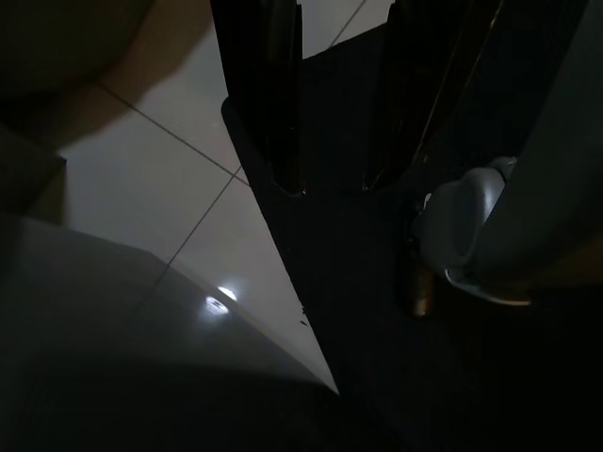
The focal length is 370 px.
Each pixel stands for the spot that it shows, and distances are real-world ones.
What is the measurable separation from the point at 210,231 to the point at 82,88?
0.45 meters

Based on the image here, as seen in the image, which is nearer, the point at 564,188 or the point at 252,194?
the point at 564,188

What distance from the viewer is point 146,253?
0.63 metres

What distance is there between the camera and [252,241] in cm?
64.8

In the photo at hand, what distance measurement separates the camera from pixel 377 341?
0.63 metres

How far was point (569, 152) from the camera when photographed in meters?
0.18

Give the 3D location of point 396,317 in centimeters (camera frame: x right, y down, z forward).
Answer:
(15.9, 14.3, 63.0)

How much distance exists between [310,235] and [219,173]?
0.653ft

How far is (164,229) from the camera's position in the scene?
26.29 inches

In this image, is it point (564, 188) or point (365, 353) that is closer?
point (564, 188)

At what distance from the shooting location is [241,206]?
26.11 inches

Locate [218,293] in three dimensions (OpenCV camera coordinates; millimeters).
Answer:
(-146, 103, 646)

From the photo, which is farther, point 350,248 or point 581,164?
point 350,248

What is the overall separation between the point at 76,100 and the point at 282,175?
884 mm

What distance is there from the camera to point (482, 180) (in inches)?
10.97

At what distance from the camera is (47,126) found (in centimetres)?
78.9

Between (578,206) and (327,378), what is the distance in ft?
1.59

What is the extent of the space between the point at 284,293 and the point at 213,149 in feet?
0.96

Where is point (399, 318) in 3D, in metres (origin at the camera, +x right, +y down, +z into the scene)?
(0.165, 0.144, 0.629)

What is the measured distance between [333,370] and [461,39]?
635 mm

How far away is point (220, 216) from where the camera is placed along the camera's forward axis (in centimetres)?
66.8
